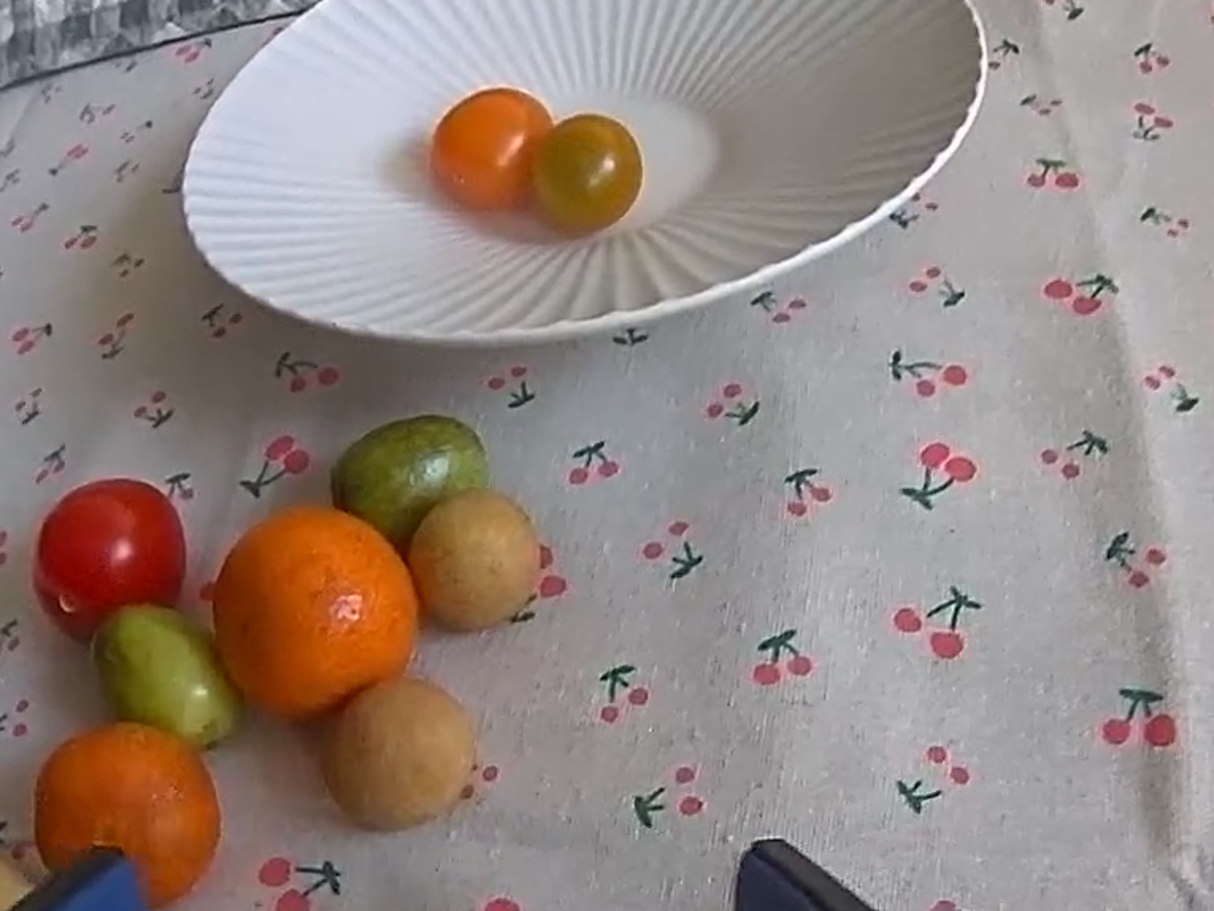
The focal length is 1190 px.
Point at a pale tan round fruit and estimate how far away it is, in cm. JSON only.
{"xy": [402, 745], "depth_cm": 21.0}
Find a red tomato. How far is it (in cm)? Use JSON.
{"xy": [110, 545], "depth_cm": 25.3}
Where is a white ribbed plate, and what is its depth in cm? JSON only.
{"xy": [789, 64], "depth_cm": 29.9}
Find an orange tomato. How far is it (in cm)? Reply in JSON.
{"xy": [481, 143], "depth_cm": 30.1}
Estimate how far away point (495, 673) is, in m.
0.24
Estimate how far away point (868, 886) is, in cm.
18.6
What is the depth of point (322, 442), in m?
0.29
